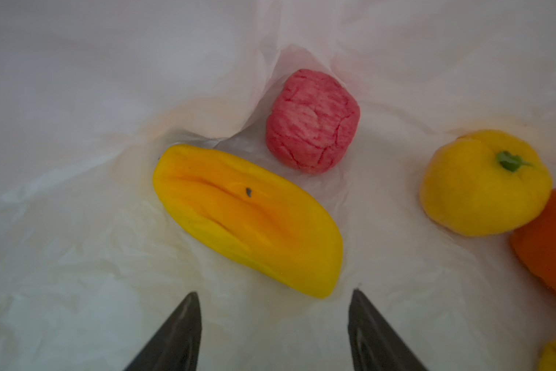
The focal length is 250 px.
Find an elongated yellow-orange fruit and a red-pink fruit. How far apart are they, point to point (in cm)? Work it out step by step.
Elongated yellow-orange fruit: pixel (246, 217), depth ≈ 14.5 cm
Red-pink fruit: pixel (311, 122), depth ≈ 15.9 cm
Difference across the image ≈ 6.8 cm
Depth difference = 15.9 - 14.5 = 1.4 cm
Straight-line distance = √(difference across the image² + depth difference²) = √(6.8² + 1.4²) = 6.9 cm
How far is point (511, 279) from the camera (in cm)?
16.5
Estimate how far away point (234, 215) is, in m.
0.146
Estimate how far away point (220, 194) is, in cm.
15.1
